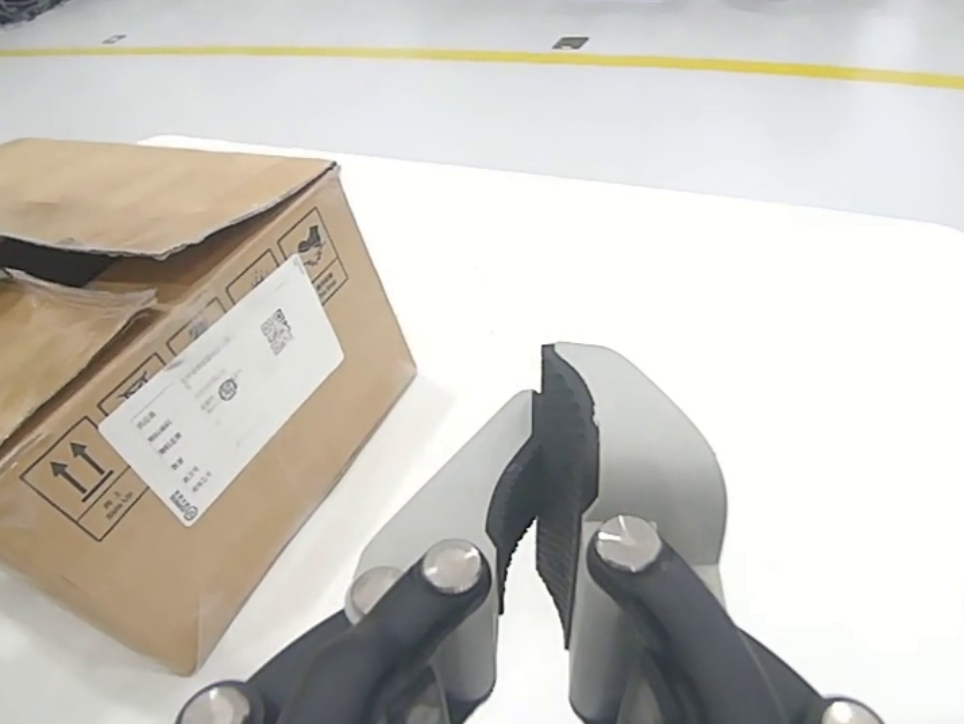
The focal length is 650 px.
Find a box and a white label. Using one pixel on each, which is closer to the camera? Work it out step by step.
Box: at (6, 412), depth ~ 24.5 cm
White label: at (209, 412), depth ~ 31.6 cm
Compare the depths: 24.5 < 31.6
Answer: box
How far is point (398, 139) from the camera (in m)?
2.08
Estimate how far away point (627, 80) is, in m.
2.13
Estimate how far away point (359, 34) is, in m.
2.80
